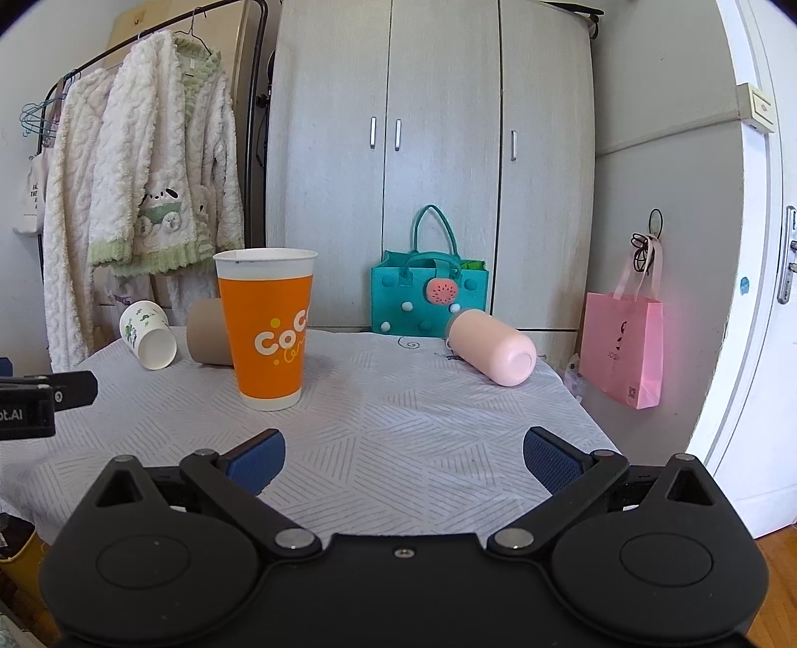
(1) What's the actual width across the pink cylindrical bottle? Give it in cm. Reply in plain English.
Solution: roughly 5.9 centimeters
